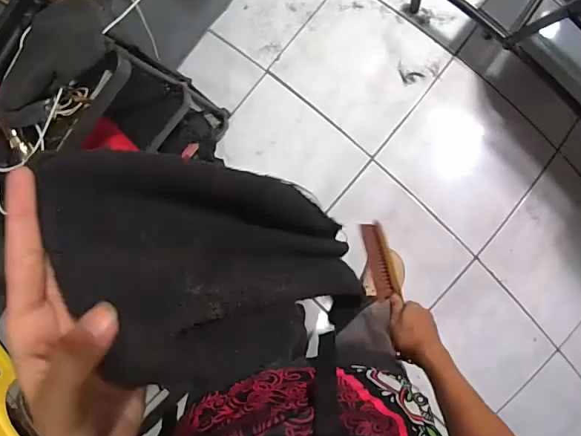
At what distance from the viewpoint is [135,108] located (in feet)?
3.249

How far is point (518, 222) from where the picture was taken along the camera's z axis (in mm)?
1149

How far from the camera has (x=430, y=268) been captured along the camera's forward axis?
46.97 inches

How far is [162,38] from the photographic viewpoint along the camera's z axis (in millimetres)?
1121

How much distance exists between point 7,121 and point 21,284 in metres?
0.673

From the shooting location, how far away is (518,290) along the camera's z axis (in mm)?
1140

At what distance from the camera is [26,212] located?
184mm

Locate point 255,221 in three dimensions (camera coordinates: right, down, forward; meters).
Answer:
(-0.028, 0.003, 0.362)

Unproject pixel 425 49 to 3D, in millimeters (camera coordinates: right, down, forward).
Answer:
(395, -468, 1187)

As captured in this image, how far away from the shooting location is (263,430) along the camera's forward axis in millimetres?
393

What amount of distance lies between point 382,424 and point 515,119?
1.037m

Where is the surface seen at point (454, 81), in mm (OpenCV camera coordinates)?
(472, -377, 1186)

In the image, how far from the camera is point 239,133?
127.6 cm

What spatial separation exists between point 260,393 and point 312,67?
39.54 inches

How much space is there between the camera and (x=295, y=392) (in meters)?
0.461
